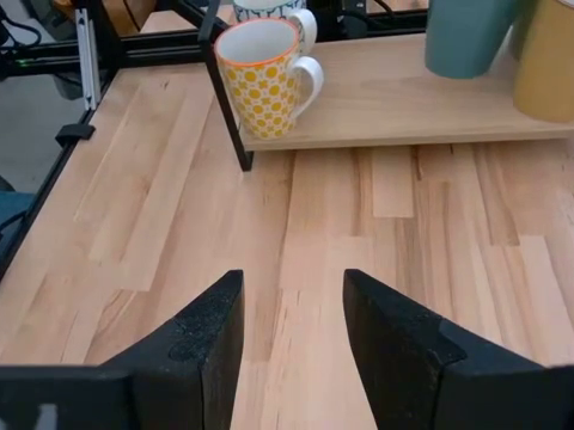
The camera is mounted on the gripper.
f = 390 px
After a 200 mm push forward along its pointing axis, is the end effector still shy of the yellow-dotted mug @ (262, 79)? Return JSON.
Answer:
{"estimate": true}
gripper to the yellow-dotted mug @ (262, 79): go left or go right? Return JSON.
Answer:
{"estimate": "left"}
